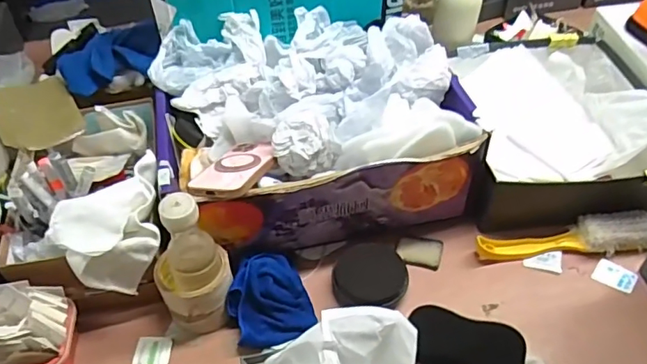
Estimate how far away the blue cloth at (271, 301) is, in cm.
65.9
